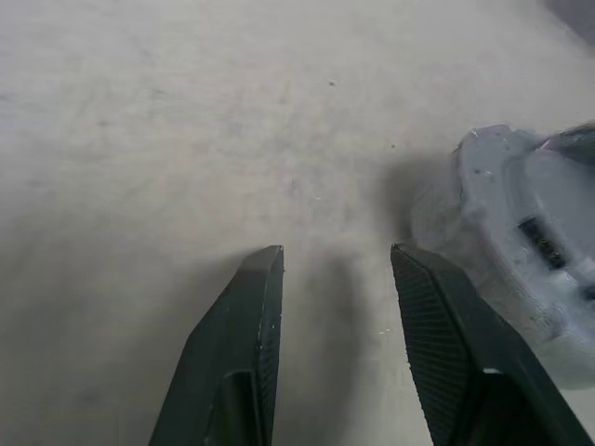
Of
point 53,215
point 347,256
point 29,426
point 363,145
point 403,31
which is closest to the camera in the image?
point 29,426

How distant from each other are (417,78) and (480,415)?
0.174 metres

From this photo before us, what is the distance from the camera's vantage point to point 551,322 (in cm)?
7.8

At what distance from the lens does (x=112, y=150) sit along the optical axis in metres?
0.099

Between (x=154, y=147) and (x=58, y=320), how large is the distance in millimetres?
53

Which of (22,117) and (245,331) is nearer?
(245,331)

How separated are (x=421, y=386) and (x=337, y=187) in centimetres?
6.5

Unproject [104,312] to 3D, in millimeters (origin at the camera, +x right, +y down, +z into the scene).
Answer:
(-40, 18, 75)

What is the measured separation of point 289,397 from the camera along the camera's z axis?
0.255 ft

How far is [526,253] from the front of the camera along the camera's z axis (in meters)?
0.088

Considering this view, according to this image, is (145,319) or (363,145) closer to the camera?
(145,319)

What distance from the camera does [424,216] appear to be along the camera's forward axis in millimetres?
131

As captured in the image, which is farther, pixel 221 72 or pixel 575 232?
pixel 221 72

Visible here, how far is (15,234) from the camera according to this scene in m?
0.078

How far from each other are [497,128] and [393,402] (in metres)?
0.099

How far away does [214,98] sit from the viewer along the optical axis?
125mm

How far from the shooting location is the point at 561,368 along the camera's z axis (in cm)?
9.3

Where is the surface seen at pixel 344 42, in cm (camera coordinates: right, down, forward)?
(2.4, -9.2, 18.2)

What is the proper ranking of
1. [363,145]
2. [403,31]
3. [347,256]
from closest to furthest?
1. [347,256]
2. [363,145]
3. [403,31]

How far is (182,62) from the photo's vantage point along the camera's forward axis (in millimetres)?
127

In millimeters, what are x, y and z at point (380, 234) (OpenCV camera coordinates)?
(27, 3, 117)

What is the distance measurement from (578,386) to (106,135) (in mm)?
150

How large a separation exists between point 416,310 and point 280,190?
5.3 cm
